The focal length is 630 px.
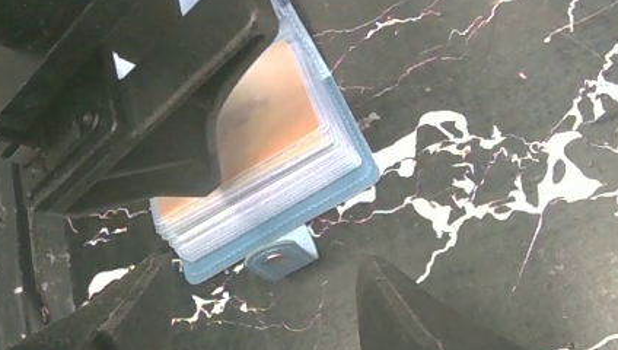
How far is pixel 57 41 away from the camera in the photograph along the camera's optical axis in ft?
0.54

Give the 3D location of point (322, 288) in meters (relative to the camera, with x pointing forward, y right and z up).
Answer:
(0.272, 0.005, -0.049)

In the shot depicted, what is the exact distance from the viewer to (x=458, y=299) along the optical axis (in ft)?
0.82

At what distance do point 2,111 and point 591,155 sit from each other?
207 millimetres

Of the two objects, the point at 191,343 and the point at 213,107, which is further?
the point at 191,343

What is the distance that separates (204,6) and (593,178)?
162mm

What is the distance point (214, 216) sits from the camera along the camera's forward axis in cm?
28.0

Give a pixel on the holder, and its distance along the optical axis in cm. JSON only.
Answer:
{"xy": [261, 269], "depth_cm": 28.2}

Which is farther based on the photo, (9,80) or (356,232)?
(356,232)

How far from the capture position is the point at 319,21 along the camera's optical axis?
0.31 metres

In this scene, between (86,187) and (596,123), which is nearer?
(86,187)

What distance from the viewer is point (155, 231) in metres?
0.32

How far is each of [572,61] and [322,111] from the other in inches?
3.99

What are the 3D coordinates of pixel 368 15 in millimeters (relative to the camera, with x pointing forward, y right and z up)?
(301, 27, 75)

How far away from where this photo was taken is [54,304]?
330 mm

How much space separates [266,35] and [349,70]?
140 mm

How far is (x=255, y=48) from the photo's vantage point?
16.3cm

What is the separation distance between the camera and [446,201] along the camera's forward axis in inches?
10.29
